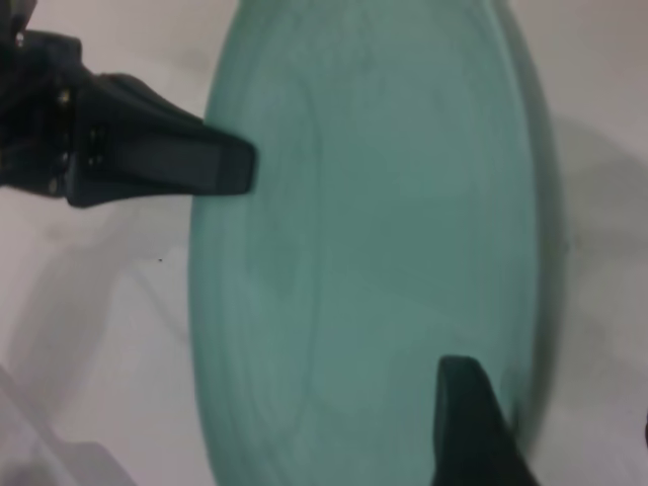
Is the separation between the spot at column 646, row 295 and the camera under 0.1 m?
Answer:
no
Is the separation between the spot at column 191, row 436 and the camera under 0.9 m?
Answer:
yes
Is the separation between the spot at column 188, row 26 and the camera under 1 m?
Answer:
yes
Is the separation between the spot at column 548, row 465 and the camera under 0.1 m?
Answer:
no
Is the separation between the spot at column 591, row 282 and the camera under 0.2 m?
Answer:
no
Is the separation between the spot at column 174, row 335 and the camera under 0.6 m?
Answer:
yes
